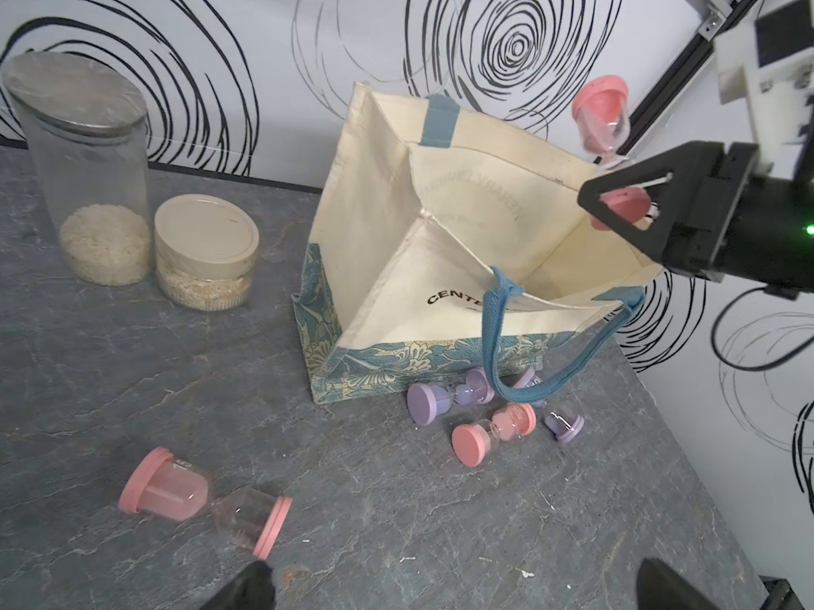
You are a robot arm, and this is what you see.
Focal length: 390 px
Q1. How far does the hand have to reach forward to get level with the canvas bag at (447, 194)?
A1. 38.2 cm

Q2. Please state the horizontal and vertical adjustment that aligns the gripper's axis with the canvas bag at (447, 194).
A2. left 0.6 cm, up 4.0 cm

